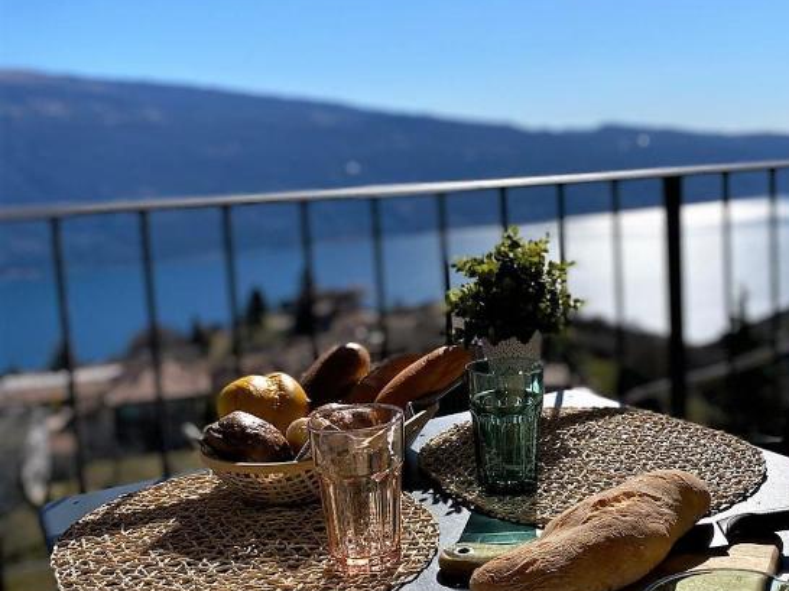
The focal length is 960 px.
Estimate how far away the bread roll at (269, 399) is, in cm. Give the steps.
Opposite edges: (222, 388), (310, 410)
Actual size ≈ 11.7 cm
Apparent size = √((310 - 222)² + (410 - 388)²) = 91 px
Distance = focal length × actual size / apparent size = 960 × 11.7 / 91 = 123.4 cm
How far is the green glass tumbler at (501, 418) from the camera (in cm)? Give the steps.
Opposite edges: (506, 359), (506, 495)
Actual size ≈ 16.9 cm
Apparent size = 495 - 359 = 136 px
Distance = focal length × actual size / apparent size = 960 × 16.9 / 136 = 119.3 cm
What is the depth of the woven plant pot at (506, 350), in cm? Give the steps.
Opposite edges: (470, 350), (543, 344)
Actual size ≈ 12.2 cm
Apparent size = √((543 - 470)² + (350 - 344)²) = 73 px
Distance = focal length × actual size / apparent size = 960 × 12.2 / 73 = 160.4 cm
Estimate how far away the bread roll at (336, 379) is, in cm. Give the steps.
Opposite edges: (310, 404), (366, 348)
Actual size ≈ 11.1 cm
Apparent size = √((366 - 310)² + (404 - 348)²) = 79 px
Distance = focal length × actual size / apparent size = 960 × 11.1 / 79 = 134.9 cm
